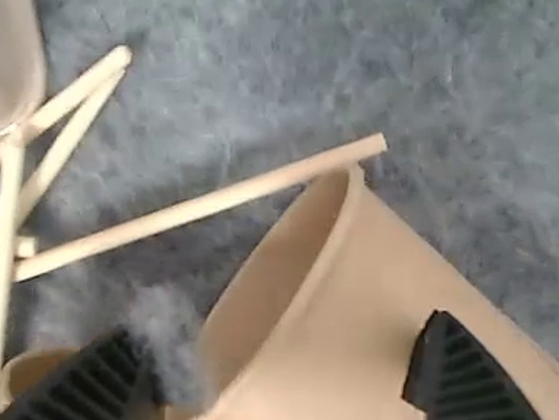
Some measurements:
Depth to the tan paper cup located at (365, 305), please. (in centimeters) Tell me briefly.
=> The tan paper cup located at (365, 305) has a depth from the camera of 12.3cm.
Report the point-to-point distance between the tan paper cup located at (365, 305) and pixel (237, 92). (in centimeters) Tell me briefly.
=> The tan paper cup located at (365, 305) and pixel (237, 92) sit about 8.7cm from each other.
Distance, pixel (221, 69) to pixel (472, 218) in centimeters? Tell me briefly.
=> The distance separating pixel (221, 69) and pixel (472, 218) is roughly 8.2cm.
From pixel (116, 397), how far is pixel (57, 74) in centimeters? Tell me briefly.
=> In the real scene, pixel (116, 397) and pixel (57, 74) are separated by 11.8cm, point to point.
Pixel (334, 407) to pixel (201, 93), how far in centimeters? Tell me briefly.
=> Between pixel (334, 407) and pixel (201, 93), the distance is 10.2cm.
